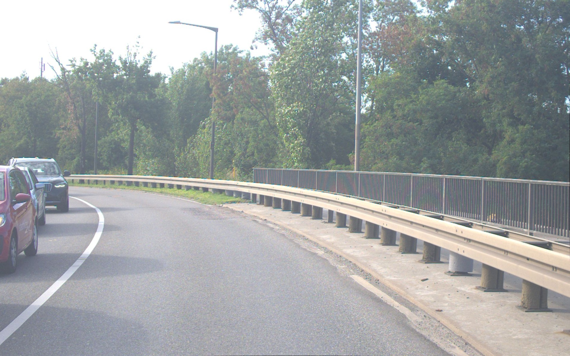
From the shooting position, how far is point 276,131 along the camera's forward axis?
46.9 m

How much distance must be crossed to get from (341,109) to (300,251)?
107 feet

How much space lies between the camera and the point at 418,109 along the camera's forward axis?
31.0 meters

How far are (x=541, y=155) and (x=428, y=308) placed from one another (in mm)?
20077

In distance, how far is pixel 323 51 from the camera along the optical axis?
38.7 metres

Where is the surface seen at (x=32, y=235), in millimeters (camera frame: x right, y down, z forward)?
(-3599, 869, 14599)

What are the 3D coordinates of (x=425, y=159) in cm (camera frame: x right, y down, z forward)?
(422, -45, 3024)

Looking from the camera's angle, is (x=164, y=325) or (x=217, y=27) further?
(x=217, y=27)

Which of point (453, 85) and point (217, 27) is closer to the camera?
point (453, 85)

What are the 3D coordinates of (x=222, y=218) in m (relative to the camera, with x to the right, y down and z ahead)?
(-1.49, 1.06, 24.79)

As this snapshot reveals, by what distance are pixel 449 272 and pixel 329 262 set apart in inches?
94.2

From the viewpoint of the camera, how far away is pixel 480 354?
7.56 meters

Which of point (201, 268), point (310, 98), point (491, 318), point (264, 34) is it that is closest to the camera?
point (491, 318)

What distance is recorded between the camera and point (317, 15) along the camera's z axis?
126 feet

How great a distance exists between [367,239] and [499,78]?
15.3 m

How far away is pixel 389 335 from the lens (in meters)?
8.50

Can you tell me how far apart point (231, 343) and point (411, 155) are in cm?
2235

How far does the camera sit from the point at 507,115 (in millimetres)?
30833

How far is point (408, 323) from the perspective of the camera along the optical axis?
8.98 meters

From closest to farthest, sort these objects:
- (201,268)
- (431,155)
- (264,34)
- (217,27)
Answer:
(201,268) → (431,155) → (264,34) → (217,27)

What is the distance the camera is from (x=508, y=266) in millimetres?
8963

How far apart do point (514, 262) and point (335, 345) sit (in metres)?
1.88

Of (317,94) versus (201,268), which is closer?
(201,268)
